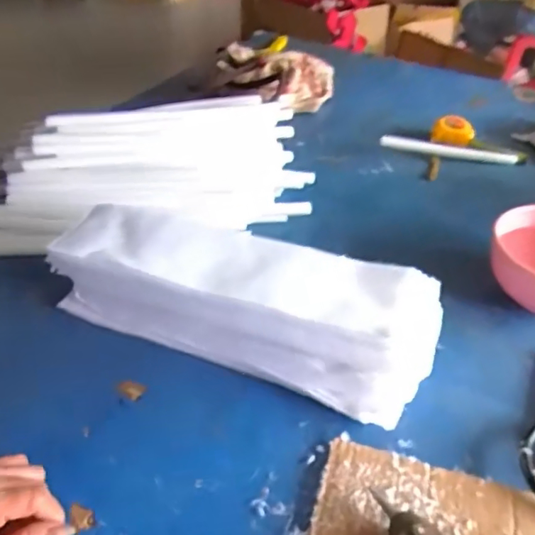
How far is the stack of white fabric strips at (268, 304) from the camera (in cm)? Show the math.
Endpoints: (50, 245), (435, 359)
True span ≈ 39.3 cm
Span in pixels = √((435 − 50)² + (359 − 245)²) = 402 px
Focal length ≈ 520 px
Distance = focal length × true span / span in pixels = 520 × 39.3 / 402 = 50.8 cm
